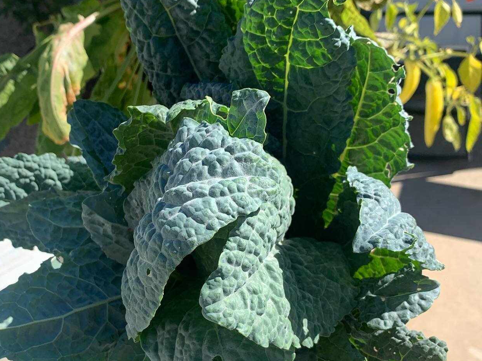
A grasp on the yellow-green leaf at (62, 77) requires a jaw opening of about 1.9 in.
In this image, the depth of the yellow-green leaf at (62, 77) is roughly 28.9 in.
